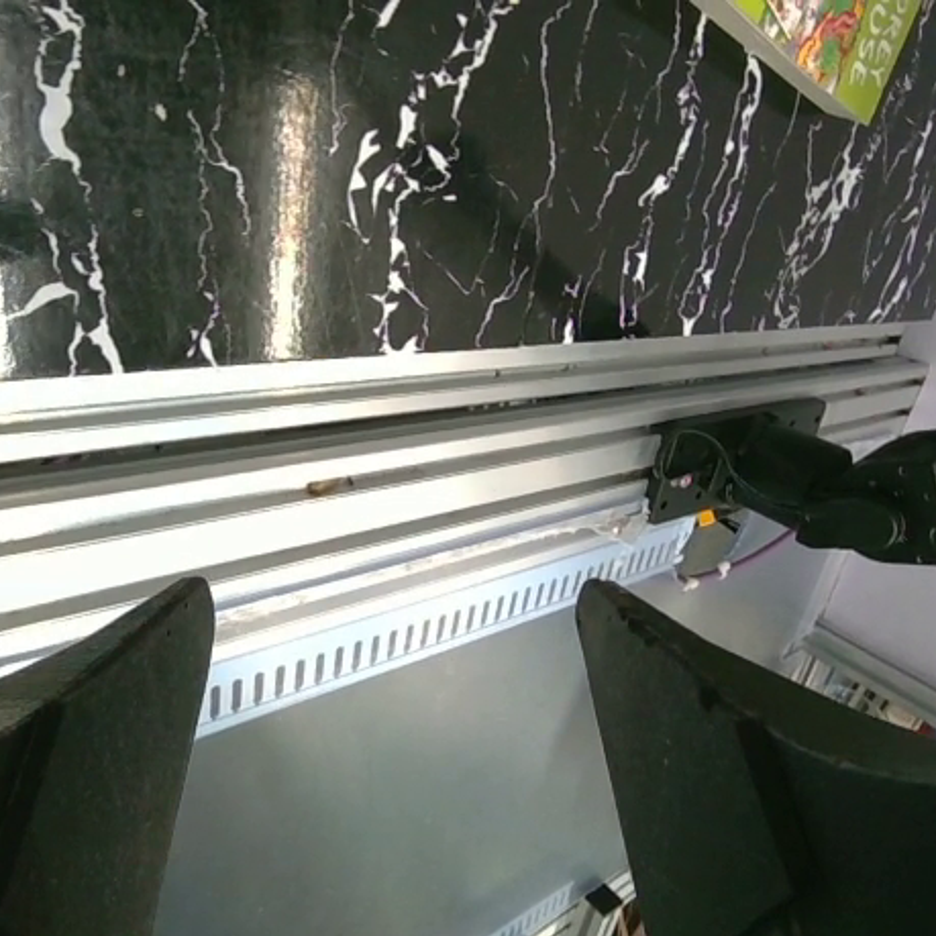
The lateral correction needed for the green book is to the right.
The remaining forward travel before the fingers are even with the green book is 34.2 centimeters.
